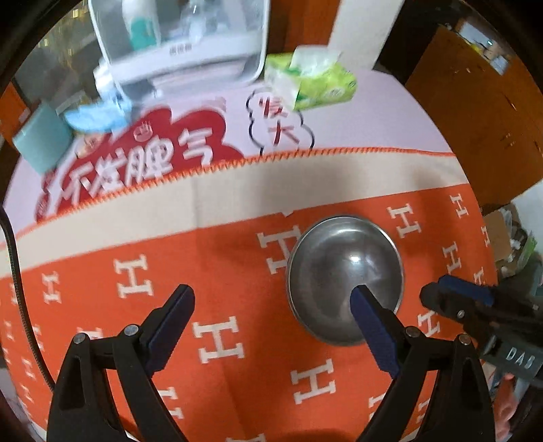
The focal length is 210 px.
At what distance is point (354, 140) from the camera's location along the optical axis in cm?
27.8

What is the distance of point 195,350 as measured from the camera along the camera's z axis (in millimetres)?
177

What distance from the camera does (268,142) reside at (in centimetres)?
26.2

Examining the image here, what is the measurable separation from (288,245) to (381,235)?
9.6 centimetres

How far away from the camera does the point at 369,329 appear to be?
0.277ft

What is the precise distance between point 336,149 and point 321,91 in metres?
0.096

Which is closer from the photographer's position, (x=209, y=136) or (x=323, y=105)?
(x=209, y=136)

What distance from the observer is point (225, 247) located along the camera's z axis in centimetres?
21.3

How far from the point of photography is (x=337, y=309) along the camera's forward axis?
0.540ft

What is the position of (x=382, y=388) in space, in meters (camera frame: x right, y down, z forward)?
(0.137, 0.192, 0.172)

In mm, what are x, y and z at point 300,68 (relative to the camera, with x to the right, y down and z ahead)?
(45, -244, 243)

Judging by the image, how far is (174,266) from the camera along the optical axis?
0.201 meters

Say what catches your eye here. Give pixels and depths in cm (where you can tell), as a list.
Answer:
- teal cup (40, 139)
- green tissue pack (315, 81): 24.6 cm
- blue face mask (98, 115)
- steel bowl (344, 272): 18.3 cm

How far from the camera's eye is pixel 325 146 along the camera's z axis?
269mm

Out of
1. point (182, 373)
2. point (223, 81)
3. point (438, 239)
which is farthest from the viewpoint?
point (223, 81)

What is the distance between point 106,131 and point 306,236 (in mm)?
374

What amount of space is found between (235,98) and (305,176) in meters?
0.186

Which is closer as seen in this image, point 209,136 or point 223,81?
point 209,136
